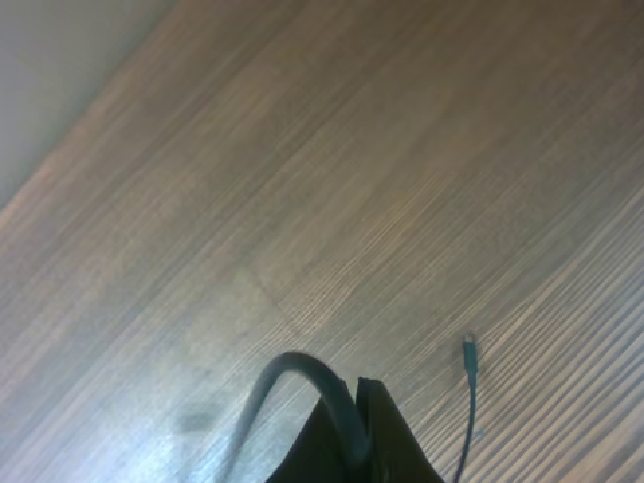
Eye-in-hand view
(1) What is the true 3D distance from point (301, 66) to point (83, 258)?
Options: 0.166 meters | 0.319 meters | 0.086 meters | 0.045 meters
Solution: 0.319 meters
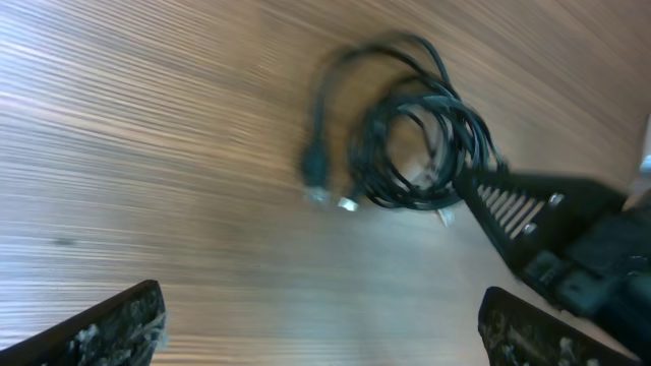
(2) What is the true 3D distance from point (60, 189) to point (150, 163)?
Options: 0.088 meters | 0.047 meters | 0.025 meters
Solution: 0.047 meters
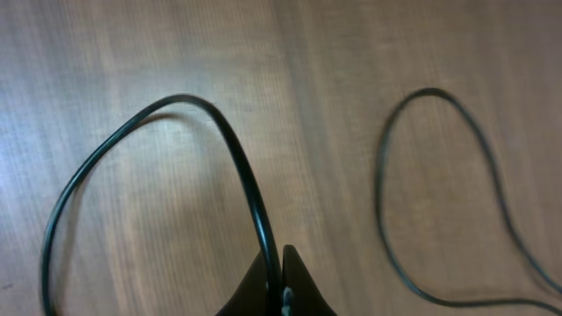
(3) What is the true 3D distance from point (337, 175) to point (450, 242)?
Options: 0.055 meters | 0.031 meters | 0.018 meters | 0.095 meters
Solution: 0.095 meters
